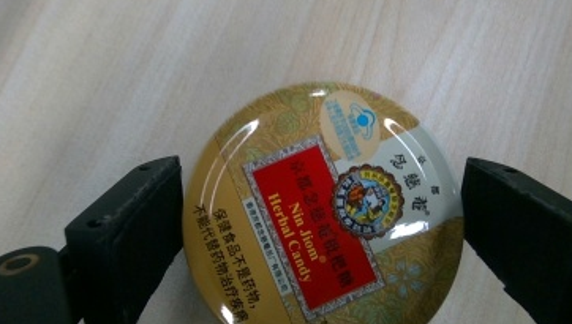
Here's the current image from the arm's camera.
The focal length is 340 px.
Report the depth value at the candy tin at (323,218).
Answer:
About 3.3 inches from the camera.
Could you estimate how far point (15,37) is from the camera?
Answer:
Roughly 4.4 inches from the viewpoint.
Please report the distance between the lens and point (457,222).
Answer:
Roughly 3.4 inches from the viewpoint.
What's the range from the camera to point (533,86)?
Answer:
I'd estimate 4.6 inches.
